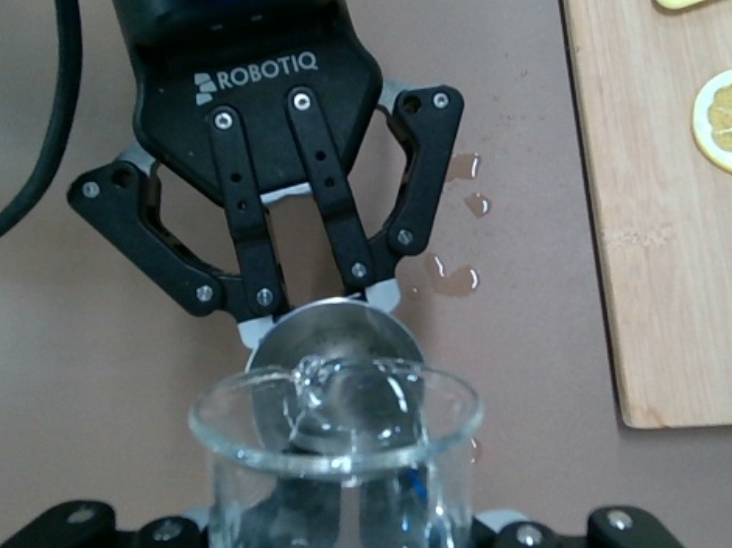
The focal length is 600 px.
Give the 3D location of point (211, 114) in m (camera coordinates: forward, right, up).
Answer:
(0.185, -0.047, 0.048)

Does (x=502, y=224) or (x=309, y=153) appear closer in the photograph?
(x=309, y=153)

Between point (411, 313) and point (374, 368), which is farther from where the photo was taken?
point (411, 313)

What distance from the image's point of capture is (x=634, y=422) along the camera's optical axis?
0.273 m

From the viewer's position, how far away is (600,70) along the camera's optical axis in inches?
12.41

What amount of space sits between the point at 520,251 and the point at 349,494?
23.2cm

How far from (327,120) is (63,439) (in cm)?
27.3

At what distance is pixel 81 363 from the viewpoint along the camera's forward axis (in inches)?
14.37

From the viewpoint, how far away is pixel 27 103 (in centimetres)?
42.1

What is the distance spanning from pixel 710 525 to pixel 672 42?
0.245m

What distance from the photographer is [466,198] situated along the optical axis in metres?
0.335

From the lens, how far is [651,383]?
27.5 cm

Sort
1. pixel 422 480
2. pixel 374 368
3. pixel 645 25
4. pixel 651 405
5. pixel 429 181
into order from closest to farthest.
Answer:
pixel 422 480
pixel 374 368
pixel 429 181
pixel 651 405
pixel 645 25

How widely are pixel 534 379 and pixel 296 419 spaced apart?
0.189m

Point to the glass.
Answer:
(335, 497)

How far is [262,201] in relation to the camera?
0.187m

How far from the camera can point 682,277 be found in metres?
0.282

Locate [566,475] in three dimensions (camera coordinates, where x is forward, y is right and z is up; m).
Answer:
(0.291, 0.098, -0.099)
